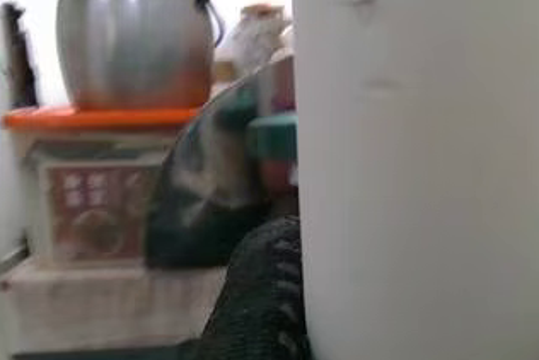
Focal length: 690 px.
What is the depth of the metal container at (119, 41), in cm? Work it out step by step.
Physical size ≈ 25.8 cm
Edges: (58, 41), (212, 41)
Size in the image = 212 - 58 = 154 px
Distance from the camera = focal length * physical size / size in the image = 690 * 25.8 / 154 = 115.6 cm
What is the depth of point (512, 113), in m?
0.060
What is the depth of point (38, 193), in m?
1.170
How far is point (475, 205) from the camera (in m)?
0.061
